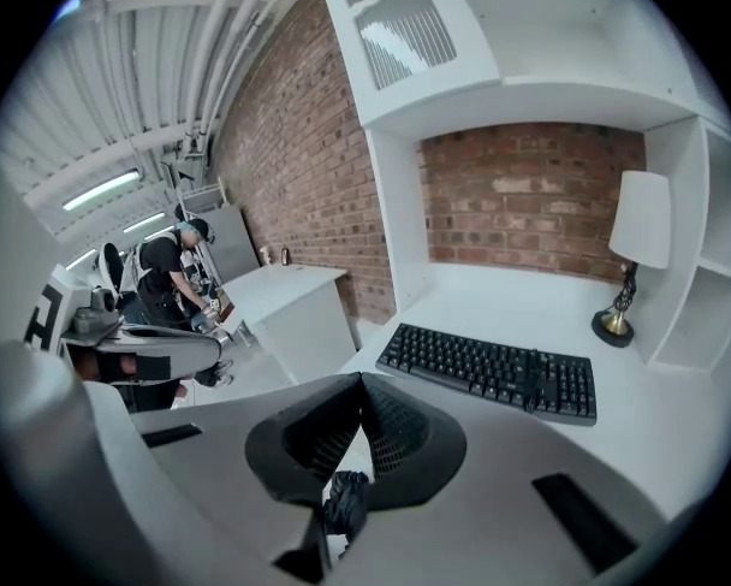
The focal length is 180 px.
Prompt: Tell me the distance from the viewpoint to point (494, 373). (in centimeters)
Response: Point (494, 373) sits about 27.5 centimeters away.

Prompt: Tell me the distance from the viewpoint to point (420, 158). (in centimeters)
Response: Point (420, 158) sits about 54.7 centimeters away.

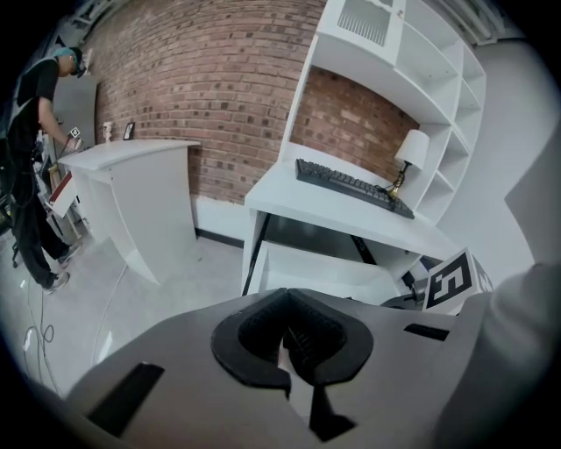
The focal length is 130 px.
Prompt: Tell me the distance from the viewpoint to point (215, 244). (in centimeters)
Response: Point (215, 244) sits about 102.1 centimeters away.

Prompt: Tell me the distance from the viewpoint to point (355, 225). (in centimeters)
Response: Point (355, 225) sits about 17.7 centimeters away.

